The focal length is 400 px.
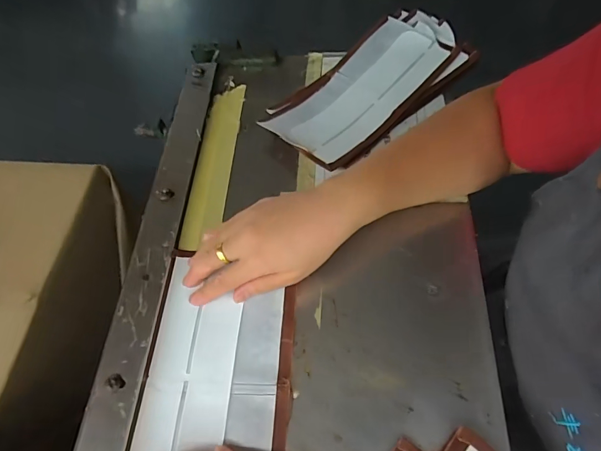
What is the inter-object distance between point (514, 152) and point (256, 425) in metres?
0.305

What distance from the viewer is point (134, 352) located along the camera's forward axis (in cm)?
32.5

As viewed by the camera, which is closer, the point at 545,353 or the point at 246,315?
the point at 545,353

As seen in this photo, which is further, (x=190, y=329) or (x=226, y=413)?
(x=190, y=329)

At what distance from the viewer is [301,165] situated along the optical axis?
42.1 cm

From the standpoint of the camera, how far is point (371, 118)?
437mm

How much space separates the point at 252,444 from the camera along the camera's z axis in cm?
29.1

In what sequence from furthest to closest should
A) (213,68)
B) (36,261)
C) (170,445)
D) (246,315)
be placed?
(36,261)
(213,68)
(246,315)
(170,445)

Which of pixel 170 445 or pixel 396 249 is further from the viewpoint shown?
pixel 396 249

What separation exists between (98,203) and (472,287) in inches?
21.66

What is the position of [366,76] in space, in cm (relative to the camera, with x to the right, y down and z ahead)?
(7.6, -16.6, 45.9)

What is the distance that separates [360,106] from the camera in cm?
44.6

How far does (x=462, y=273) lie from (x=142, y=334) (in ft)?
0.915

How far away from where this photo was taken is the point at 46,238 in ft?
1.910

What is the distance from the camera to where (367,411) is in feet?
0.962

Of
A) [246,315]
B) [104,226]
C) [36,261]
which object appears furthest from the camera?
[104,226]

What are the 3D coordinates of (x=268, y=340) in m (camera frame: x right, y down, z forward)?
(-0.026, 0.096, 0.329)

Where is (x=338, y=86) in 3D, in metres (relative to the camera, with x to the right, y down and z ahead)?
(0.044, -0.158, 0.467)

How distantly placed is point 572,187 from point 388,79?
25.3 cm

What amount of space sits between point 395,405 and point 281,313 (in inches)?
4.67

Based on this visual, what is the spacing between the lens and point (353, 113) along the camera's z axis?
43.8cm

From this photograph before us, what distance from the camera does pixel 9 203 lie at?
0.632 m

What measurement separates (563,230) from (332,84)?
0.302 m
